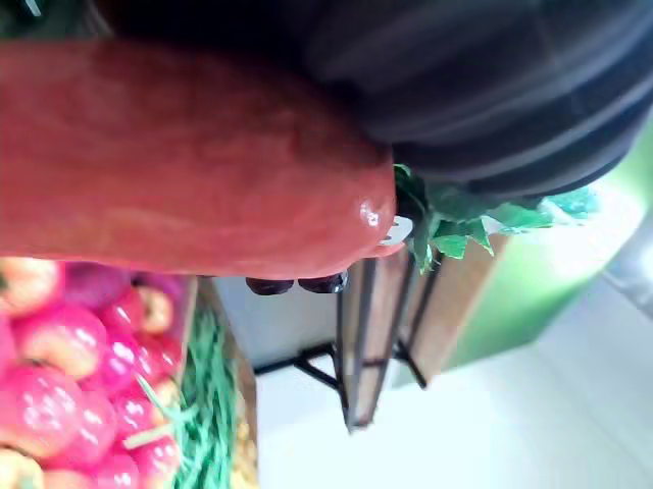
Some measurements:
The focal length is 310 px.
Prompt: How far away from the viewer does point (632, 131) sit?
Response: 9.5cm

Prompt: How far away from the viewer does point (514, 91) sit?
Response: 7.6cm

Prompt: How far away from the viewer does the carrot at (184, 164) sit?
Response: 8.9cm

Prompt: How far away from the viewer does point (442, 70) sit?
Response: 7.8cm

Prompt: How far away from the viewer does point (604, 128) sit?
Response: 9.3cm

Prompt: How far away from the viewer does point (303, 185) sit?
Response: 7.7cm

